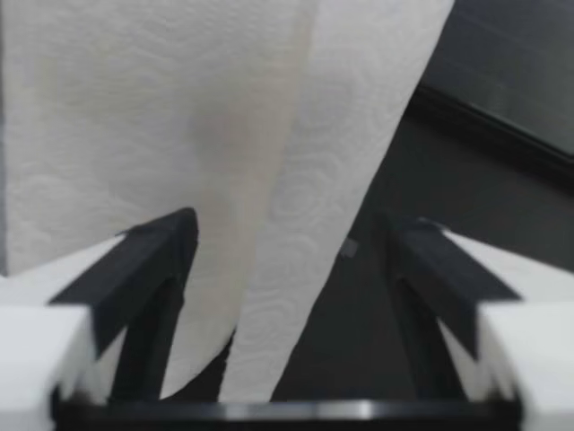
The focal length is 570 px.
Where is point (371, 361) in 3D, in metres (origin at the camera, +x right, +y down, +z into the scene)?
(0.060, 0.095, 0.395)

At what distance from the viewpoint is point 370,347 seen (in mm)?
402

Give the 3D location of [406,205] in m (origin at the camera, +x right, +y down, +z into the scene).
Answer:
(0.112, -0.017, 0.522)

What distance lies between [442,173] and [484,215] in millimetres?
60

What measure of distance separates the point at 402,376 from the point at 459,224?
7.45 inches

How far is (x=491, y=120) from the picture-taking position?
0.653m

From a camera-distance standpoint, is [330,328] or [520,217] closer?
[330,328]

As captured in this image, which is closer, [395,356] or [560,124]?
[395,356]

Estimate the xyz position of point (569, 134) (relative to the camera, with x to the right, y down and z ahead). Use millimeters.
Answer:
(329, -104, 659)

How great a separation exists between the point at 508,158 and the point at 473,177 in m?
0.079

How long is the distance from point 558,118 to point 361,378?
0.438m

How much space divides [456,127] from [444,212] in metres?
0.157

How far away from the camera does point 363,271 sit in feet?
1.475

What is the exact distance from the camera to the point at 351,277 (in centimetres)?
44.2

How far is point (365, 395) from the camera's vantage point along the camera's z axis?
0.375 m

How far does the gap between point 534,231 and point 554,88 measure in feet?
0.621

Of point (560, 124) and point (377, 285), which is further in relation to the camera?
point (560, 124)

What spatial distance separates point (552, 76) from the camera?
636 millimetres

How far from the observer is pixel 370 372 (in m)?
0.388

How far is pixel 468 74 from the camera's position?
65.0 centimetres

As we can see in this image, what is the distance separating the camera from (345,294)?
429 mm
